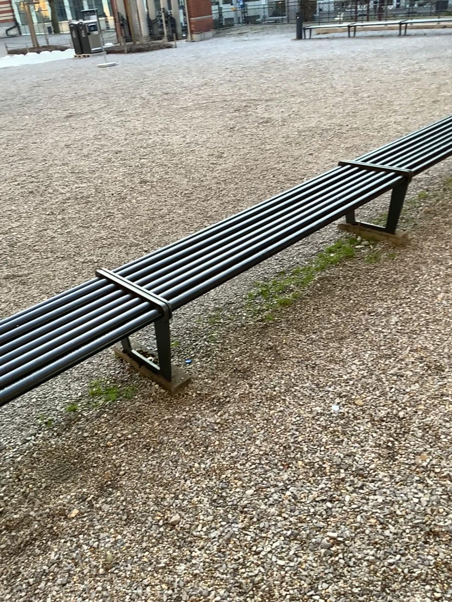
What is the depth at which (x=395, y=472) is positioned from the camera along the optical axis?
182cm

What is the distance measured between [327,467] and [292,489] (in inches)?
6.5

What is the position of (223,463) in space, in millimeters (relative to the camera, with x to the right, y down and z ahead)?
(-5, 656, 1929)

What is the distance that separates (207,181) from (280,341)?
2.71 metres

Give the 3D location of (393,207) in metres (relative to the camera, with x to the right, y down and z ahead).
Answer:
(1.14, -0.59, 3.37)

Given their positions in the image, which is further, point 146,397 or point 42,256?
point 42,256

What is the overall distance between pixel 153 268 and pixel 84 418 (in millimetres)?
760

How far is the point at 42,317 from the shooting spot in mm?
2109

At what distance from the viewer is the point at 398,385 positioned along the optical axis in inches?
87.1

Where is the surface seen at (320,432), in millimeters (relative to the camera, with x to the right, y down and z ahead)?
(386, 561, 2014)

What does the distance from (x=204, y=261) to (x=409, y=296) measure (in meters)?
1.24

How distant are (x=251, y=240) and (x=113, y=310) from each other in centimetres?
84

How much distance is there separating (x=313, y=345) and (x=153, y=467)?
1026 millimetres

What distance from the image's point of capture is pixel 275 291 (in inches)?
118

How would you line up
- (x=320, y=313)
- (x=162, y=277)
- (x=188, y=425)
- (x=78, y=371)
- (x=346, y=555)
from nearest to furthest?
(x=346, y=555)
(x=188, y=425)
(x=162, y=277)
(x=78, y=371)
(x=320, y=313)

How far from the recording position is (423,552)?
156 cm

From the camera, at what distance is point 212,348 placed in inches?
102

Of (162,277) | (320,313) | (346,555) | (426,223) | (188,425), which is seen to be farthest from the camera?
(426,223)

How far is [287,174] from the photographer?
16.1ft

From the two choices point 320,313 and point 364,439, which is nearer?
point 364,439

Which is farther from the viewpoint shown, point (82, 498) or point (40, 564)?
point (82, 498)

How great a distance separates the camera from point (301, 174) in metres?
4.90

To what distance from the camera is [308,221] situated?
2.75 metres
